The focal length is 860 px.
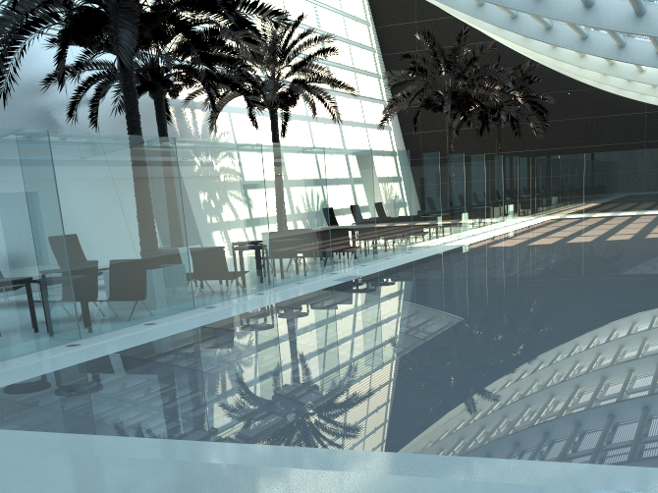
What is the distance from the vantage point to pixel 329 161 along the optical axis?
19529 mm

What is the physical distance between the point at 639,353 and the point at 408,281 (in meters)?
8.47

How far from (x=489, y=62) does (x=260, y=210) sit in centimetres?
2899

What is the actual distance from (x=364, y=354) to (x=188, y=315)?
4751 mm

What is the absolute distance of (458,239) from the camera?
28227 millimetres

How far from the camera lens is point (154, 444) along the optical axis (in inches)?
249

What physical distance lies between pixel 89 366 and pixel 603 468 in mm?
6523

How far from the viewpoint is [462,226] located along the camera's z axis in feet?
96.3

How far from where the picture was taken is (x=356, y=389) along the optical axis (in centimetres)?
777

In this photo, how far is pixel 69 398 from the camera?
27.0ft

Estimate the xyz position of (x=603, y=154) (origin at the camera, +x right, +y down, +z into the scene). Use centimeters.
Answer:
(1226, -399, 3991)

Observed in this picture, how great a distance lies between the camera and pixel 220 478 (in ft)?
17.3

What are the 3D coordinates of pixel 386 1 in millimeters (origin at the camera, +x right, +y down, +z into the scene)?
(2798, -11347, 44878)

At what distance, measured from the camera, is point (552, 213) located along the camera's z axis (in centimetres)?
4096

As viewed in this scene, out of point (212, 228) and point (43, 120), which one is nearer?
point (212, 228)

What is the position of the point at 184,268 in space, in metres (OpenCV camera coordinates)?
(-2.31, 0.37, 14.08)

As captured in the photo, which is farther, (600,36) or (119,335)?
(600,36)

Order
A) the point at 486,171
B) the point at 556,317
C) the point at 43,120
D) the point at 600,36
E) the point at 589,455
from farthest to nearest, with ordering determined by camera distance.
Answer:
1. the point at 486,171
2. the point at 600,36
3. the point at 43,120
4. the point at 556,317
5. the point at 589,455

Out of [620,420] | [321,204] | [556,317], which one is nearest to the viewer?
[620,420]

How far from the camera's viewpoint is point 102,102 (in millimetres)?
23660

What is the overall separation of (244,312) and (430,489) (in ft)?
30.0

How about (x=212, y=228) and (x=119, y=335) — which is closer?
(x=119, y=335)

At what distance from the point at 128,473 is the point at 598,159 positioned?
37.4m
